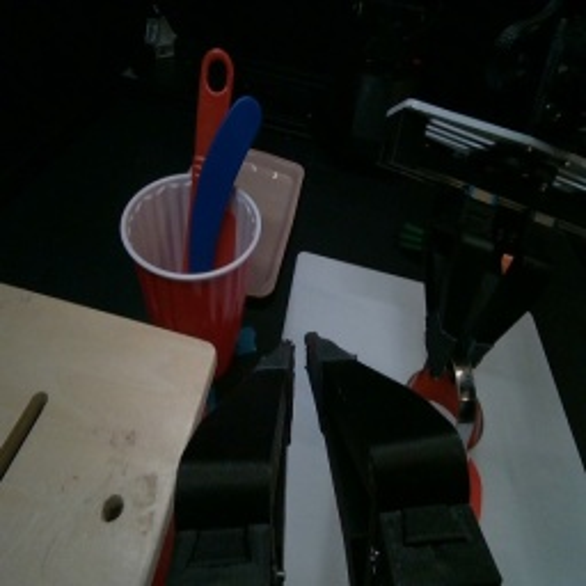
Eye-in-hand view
> If you measured straight from the surface at (335, 195) to the surface at (236, 94) with a ruler, what would you get?
(A) 26.5 centimetres
(B) 55.0 centimetres
(C) 114.1 centimetres
A
> How far into the scene is the surface at (273, 92), counting from the camera?
(A) 14.0 centimetres
(B) 38.5 centimetres
(C) 23.2 centimetres
(D) 63.7 centimetres
D
> Distance of the surface at (108, 433) from the lens?
(A) 16.0 centimetres
(B) 8.5 centimetres
A
> Does the surface at (353, 243) appear deeper in the image than the surface at (145, 255)?
(A) Yes
(B) No
A
